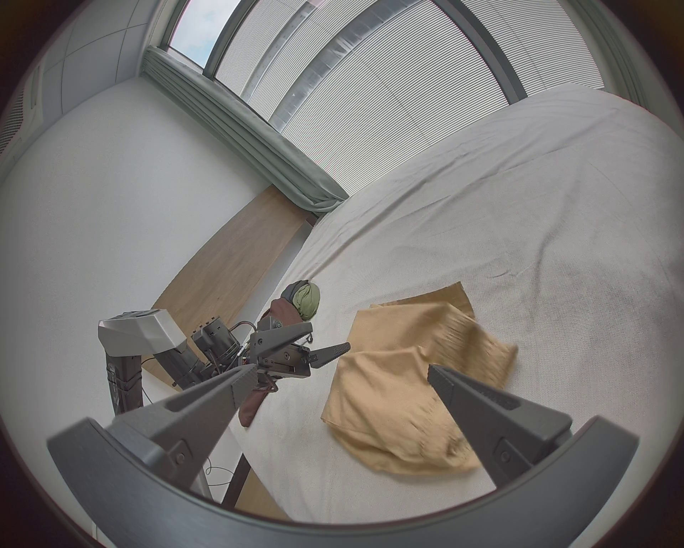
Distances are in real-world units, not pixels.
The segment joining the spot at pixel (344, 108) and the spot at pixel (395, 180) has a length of 62.0 centimetres.
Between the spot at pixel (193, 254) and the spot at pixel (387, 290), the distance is 104.5 centimetres.
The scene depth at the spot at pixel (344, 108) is 91.1 centimetres.
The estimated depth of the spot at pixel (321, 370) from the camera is 37.2 centimetres.
